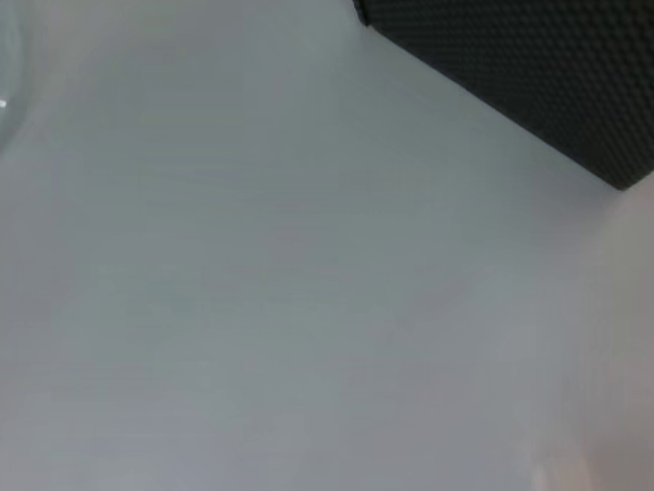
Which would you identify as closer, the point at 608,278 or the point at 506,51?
the point at 506,51

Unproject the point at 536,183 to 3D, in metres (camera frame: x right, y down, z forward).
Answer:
(0.046, -0.013, 0.198)

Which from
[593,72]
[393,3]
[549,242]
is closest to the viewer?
[593,72]

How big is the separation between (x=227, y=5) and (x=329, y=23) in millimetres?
24

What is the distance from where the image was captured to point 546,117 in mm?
180

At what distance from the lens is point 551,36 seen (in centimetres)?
13.5

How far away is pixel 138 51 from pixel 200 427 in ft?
0.287

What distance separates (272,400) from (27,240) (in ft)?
0.223

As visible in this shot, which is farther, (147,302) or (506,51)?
(147,302)

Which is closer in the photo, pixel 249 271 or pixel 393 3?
pixel 393 3

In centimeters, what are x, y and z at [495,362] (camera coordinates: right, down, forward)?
(3.7, 2.5, 19.6)

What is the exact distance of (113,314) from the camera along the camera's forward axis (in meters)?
0.208

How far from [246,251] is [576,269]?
73 mm

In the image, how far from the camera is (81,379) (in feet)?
0.682

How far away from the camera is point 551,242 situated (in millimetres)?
196

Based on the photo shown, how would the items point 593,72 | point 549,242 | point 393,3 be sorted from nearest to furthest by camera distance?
point 593,72
point 393,3
point 549,242

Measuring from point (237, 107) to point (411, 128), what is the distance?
4.0cm

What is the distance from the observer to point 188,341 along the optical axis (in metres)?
0.205

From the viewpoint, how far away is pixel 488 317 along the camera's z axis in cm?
19.7

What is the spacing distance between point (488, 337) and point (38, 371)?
0.334 feet

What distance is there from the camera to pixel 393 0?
174mm

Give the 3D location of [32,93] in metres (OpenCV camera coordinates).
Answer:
(-0.069, -0.036, 0.216)

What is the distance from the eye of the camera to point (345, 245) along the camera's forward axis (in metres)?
0.202
